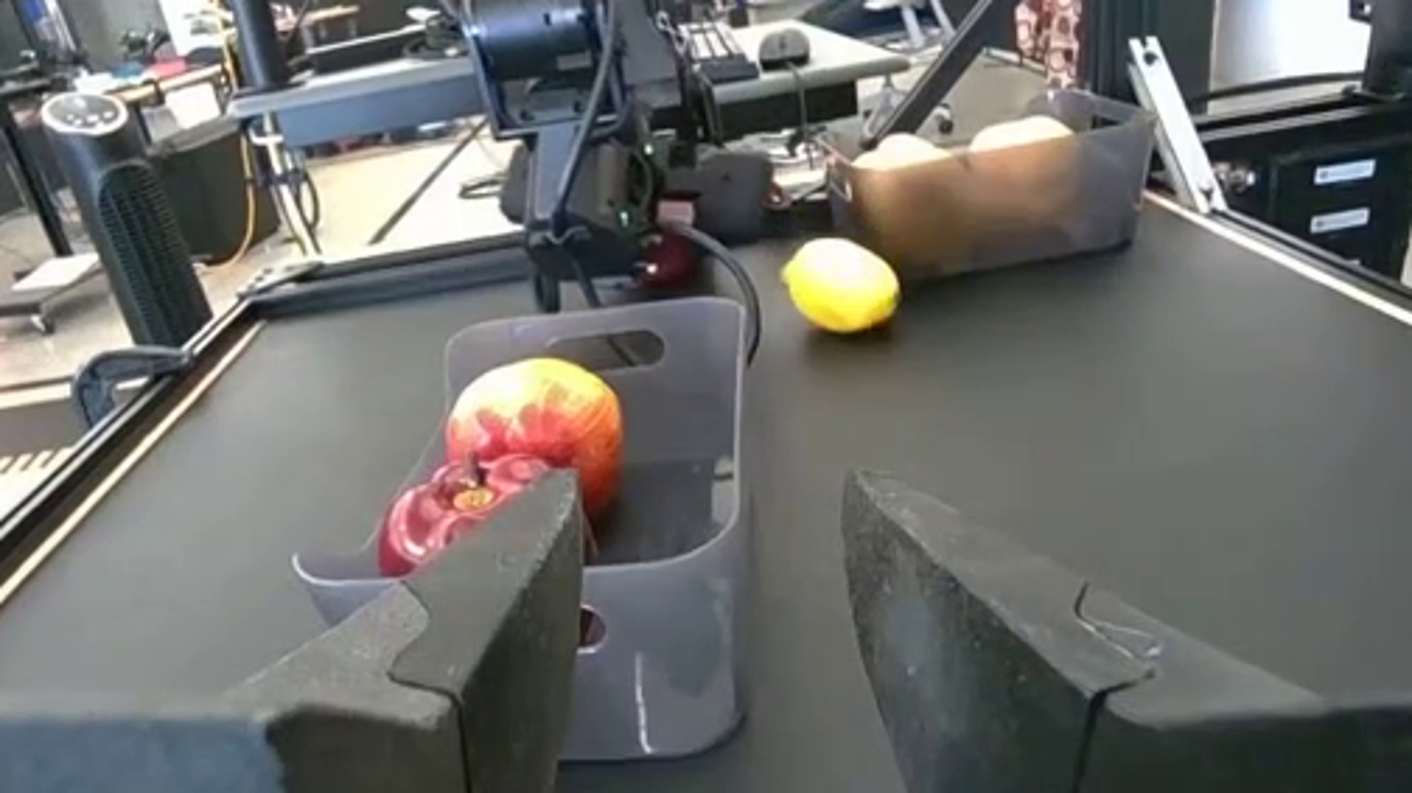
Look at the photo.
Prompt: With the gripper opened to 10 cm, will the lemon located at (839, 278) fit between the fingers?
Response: yes

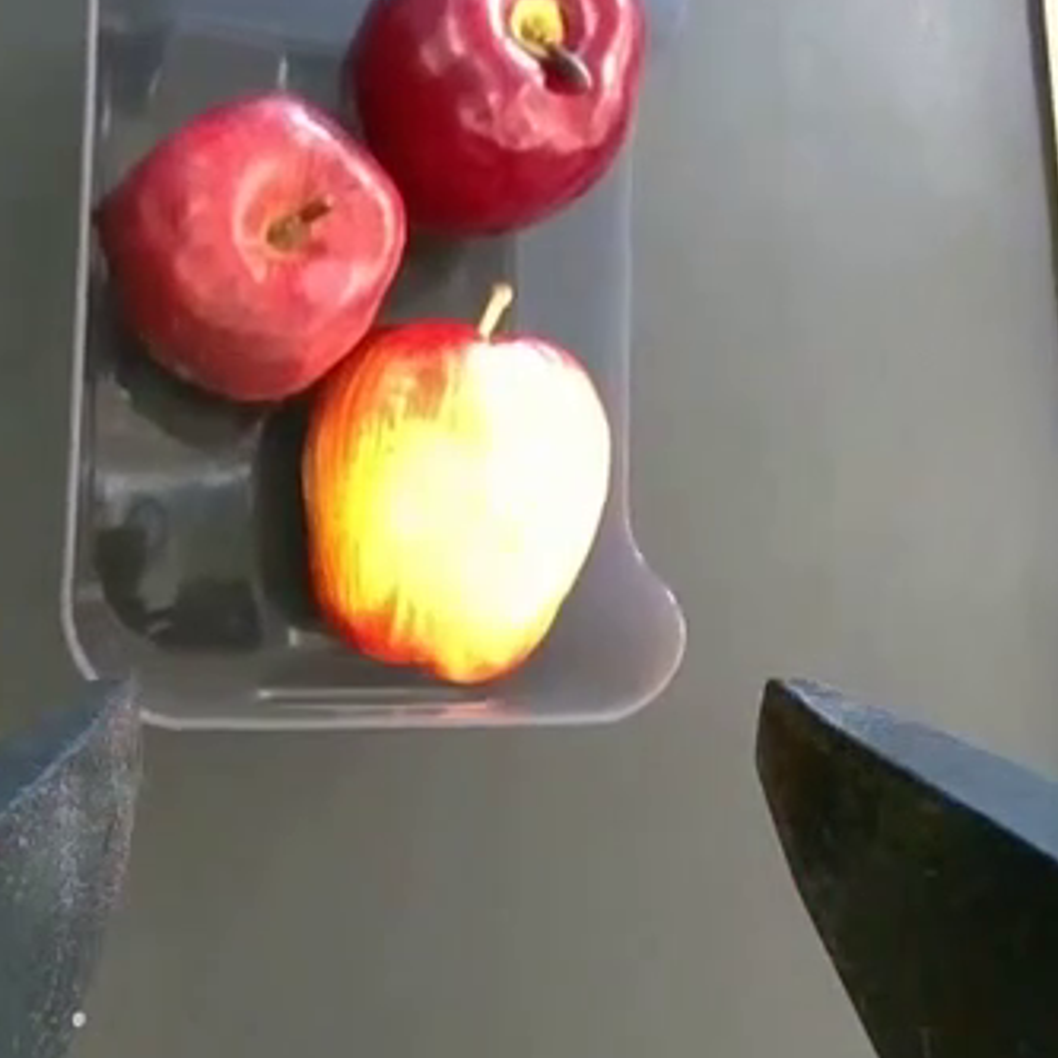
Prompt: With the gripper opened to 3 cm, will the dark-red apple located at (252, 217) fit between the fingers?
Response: no

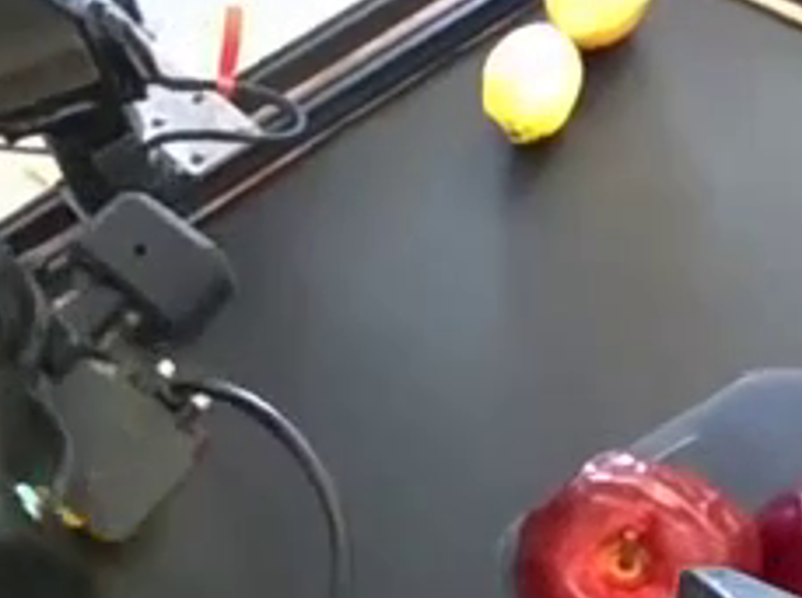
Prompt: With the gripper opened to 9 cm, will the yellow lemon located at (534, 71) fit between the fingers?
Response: yes

